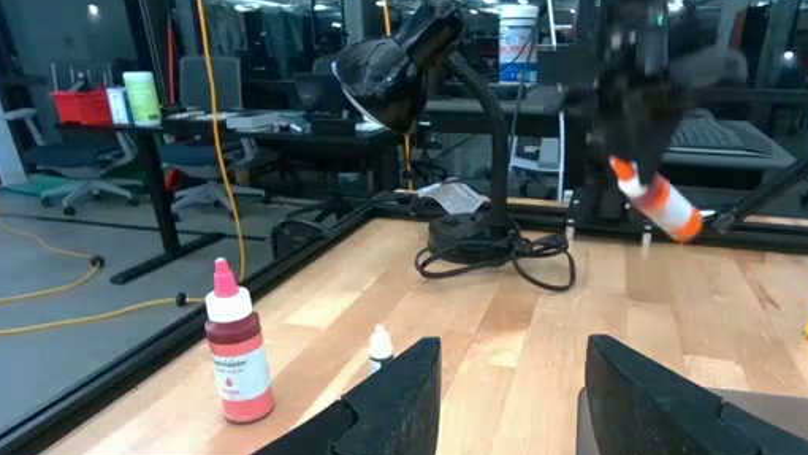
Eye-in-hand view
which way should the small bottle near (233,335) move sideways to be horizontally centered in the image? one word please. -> right
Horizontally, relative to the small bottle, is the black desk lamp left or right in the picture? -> right
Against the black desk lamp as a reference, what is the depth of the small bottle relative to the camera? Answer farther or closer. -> closer
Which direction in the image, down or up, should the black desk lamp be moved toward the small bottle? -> down
